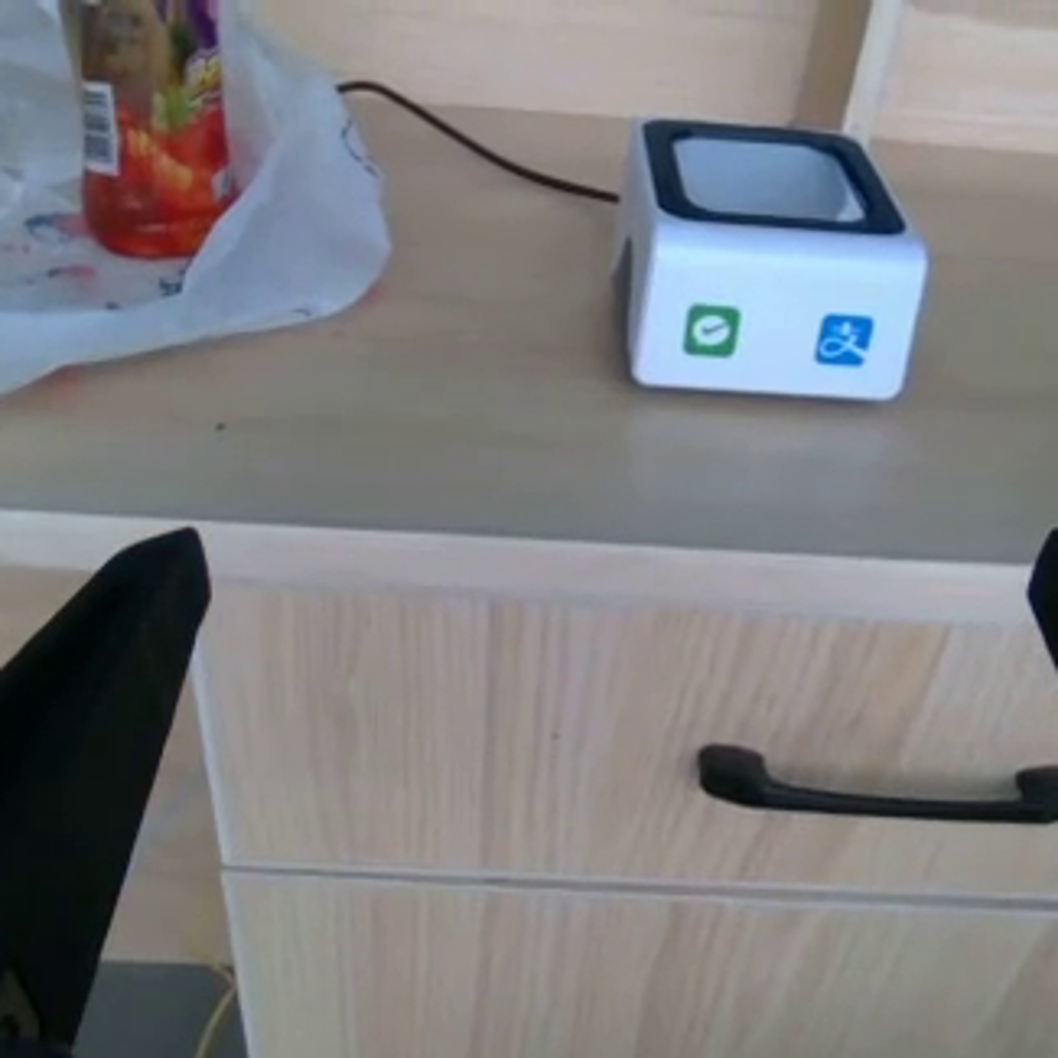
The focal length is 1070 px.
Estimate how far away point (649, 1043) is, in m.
0.466
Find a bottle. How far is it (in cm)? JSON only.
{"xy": [154, 183], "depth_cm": 43.0}
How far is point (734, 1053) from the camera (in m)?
0.472
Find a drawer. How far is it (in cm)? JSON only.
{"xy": [460, 734], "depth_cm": 35.3}
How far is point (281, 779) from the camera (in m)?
0.366
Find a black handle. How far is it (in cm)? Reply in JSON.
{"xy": [1053, 799], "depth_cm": 36.1}
